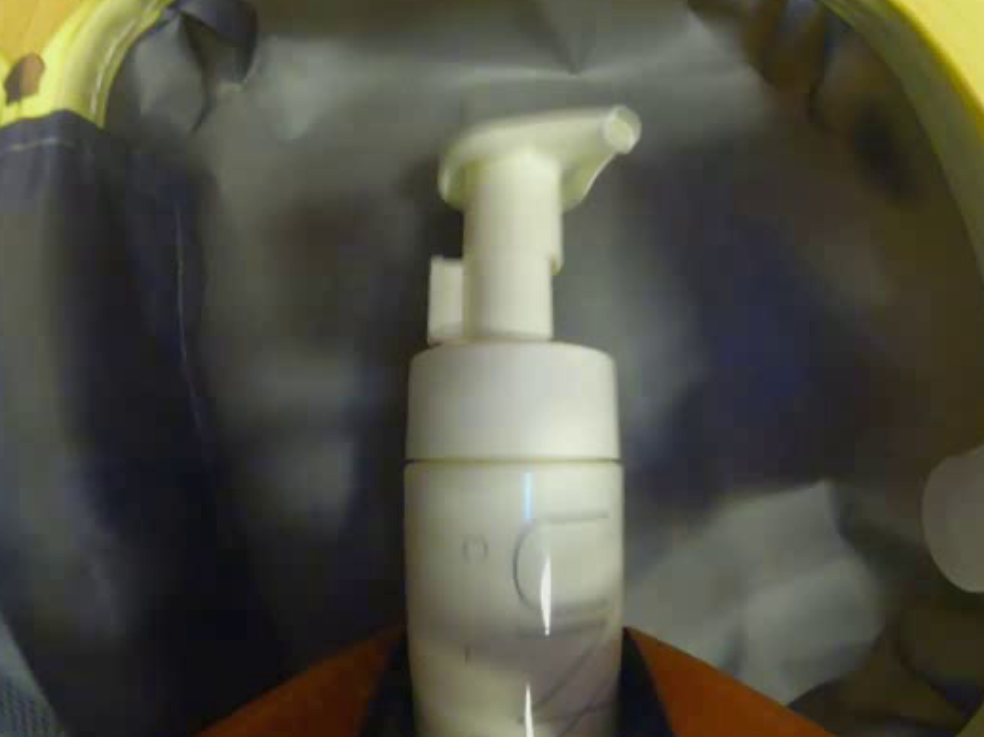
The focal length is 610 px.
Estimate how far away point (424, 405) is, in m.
0.107
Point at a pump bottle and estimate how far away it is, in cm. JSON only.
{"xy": [513, 534], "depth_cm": 9.7}
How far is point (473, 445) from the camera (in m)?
0.100
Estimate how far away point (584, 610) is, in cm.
10.0
